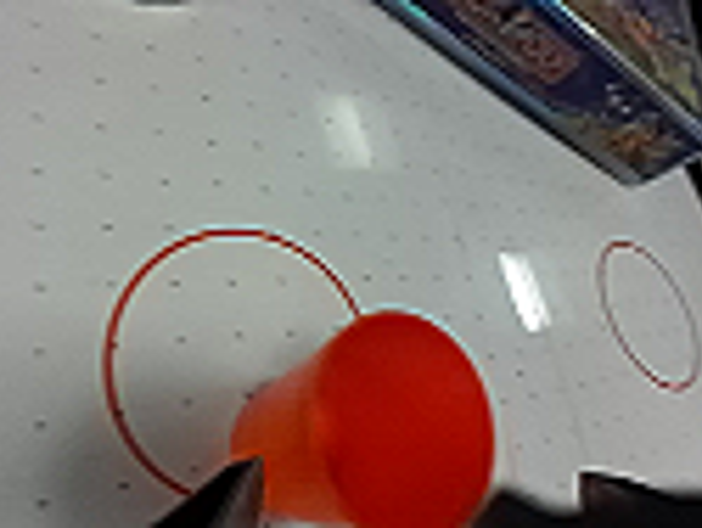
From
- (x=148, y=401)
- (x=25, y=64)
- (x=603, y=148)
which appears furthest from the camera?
(x=603, y=148)

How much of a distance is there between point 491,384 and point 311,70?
220mm

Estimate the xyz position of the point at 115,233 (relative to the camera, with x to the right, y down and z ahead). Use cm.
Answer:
(-10.0, -1.3, 21.4)

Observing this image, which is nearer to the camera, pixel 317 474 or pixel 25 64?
pixel 317 474

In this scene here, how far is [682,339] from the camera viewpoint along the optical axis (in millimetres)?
432

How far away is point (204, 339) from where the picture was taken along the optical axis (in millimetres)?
217

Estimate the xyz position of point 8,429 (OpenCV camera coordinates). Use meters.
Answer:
(-0.116, 0.056, 0.170)

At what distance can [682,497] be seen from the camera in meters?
0.099

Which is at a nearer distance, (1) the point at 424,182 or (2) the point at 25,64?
(2) the point at 25,64

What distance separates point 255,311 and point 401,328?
0.085 m

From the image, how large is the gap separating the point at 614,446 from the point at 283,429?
0.268 metres

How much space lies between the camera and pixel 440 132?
36.4 cm

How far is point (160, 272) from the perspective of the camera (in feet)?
0.716

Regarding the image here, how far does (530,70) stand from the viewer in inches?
15.69

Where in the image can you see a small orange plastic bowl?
[379,424]

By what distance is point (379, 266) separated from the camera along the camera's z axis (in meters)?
0.286

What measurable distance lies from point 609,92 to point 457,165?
0.493ft

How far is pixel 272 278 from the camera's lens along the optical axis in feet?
0.809
